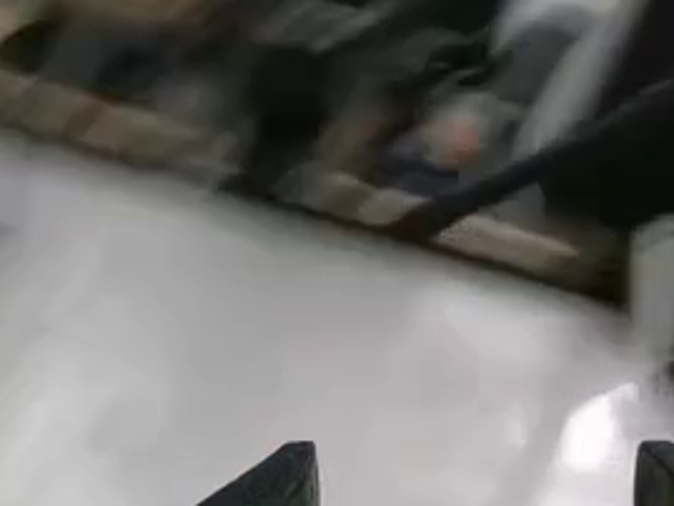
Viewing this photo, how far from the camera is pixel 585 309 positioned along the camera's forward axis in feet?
2.559

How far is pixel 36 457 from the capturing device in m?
0.348

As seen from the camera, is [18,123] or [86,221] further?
[18,123]

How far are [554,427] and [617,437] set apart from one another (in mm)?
53

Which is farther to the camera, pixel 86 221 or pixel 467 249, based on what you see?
pixel 467 249

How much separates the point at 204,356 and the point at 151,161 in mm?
326

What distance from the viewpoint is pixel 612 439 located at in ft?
1.752

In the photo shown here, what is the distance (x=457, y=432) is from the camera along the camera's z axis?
0.481 meters

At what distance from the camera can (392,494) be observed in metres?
0.400

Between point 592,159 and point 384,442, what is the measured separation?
0.413m

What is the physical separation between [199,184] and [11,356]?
0.356m

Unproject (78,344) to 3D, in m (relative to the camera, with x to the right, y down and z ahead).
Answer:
(-0.137, 0.050, 0.444)

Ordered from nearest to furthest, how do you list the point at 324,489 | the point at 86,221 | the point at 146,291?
the point at 324,489 < the point at 146,291 < the point at 86,221

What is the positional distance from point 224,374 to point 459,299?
0.290 meters

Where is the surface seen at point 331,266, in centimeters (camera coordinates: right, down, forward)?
(-0.3, 1.2, 67.2)

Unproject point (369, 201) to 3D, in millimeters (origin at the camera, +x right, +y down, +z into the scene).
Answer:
(32, -47, 770)

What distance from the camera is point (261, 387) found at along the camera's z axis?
0.461m

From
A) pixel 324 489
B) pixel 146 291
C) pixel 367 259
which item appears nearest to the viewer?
pixel 324 489

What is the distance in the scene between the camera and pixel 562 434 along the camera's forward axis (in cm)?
51.8

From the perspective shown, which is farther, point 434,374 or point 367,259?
point 367,259

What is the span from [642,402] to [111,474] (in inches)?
16.73

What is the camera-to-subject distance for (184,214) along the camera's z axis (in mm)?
676

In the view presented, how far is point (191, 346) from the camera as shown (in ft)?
1.574
